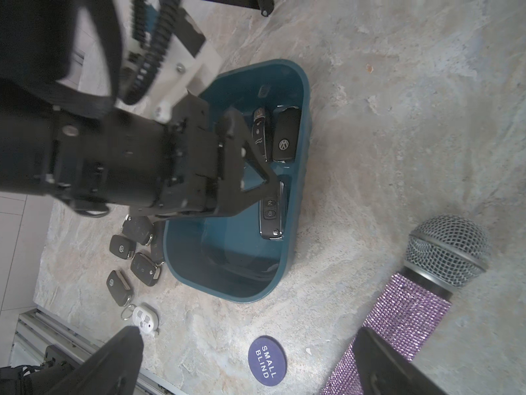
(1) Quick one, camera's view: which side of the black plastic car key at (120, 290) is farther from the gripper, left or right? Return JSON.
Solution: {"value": "left"}
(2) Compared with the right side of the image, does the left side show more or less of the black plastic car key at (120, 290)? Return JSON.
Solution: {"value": "more"}
